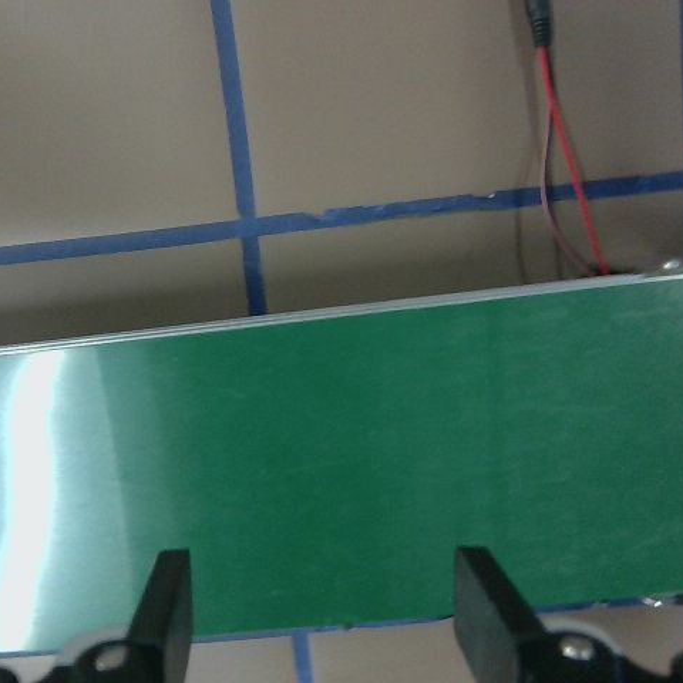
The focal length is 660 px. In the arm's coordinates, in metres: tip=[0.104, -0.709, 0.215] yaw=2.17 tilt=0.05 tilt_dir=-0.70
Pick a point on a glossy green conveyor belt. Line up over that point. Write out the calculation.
Glossy green conveyor belt: pixel (320, 456)
Going straight down, the gripper lands at: (313, 437)
Error right in the picture ≈ 0.004 m
Error up in the picture ≈ -0.009 m
Picture right, in the arm's axes = (cos(yaw), sin(yaw)) = (cos(2.17), sin(2.17)) = (-0.564, 0.826)
Picture up, in the arm's axes = (-sin(yaw), cos(yaw)) = (-0.826, -0.564)
Move = error right × picture right + error up × picture up = 0.004 × (-0.564, 0.826) + (-0.009) × (-0.826, -0.564) = (0.005, 0.008) m
New position = tip + move = (0.104, -0.709) + (0.005, 0.008) = (0.109, -0.701) m
Distance to move = √(0.005² + 0.008²) = 0.009 m
Lined up before the move (within 0.02 m)? 0.009 < 0.02, so yes
